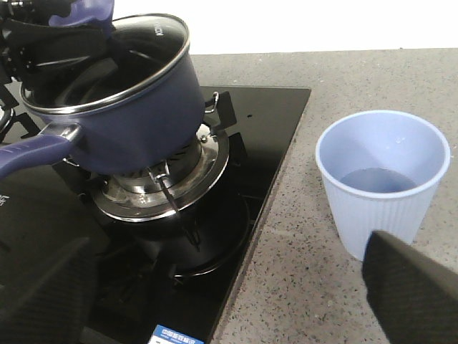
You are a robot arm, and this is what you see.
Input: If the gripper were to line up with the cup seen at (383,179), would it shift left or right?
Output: Right.
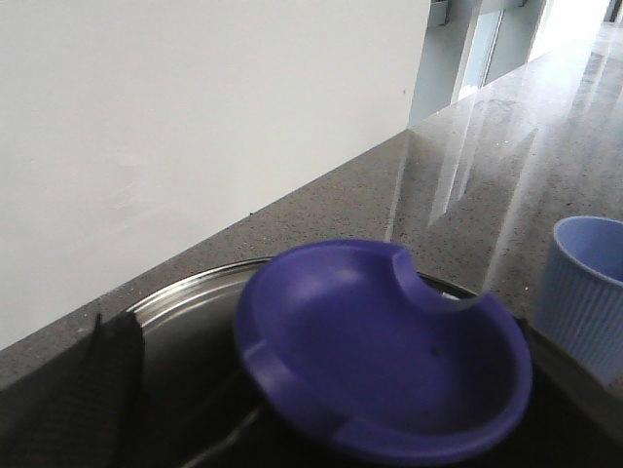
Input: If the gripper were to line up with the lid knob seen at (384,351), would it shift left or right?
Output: Right.
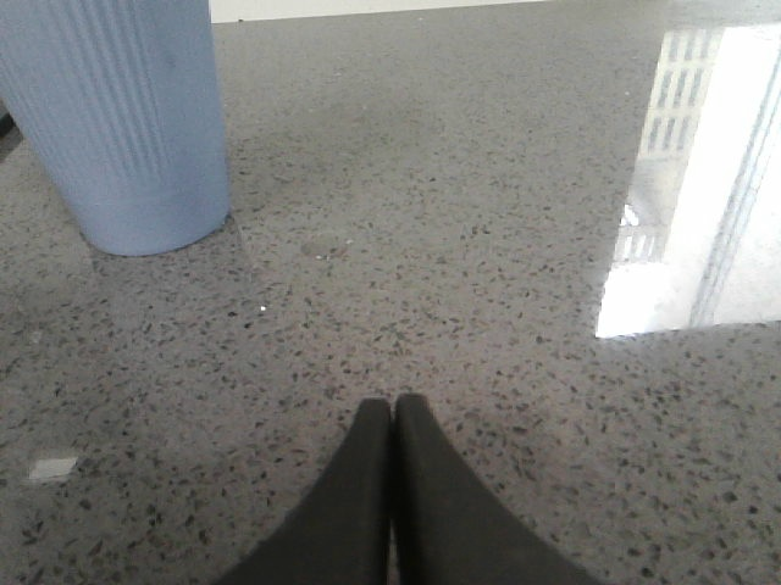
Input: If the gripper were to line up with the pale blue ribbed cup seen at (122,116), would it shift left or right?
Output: Left.
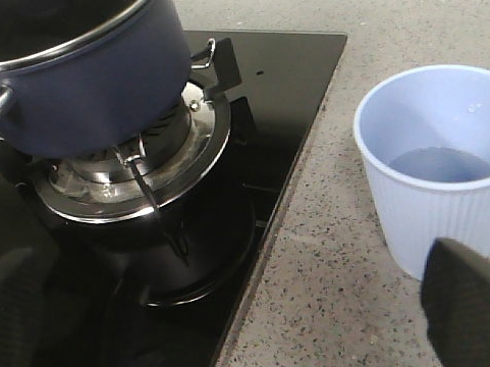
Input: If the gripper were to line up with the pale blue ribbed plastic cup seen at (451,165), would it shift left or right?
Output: Right.
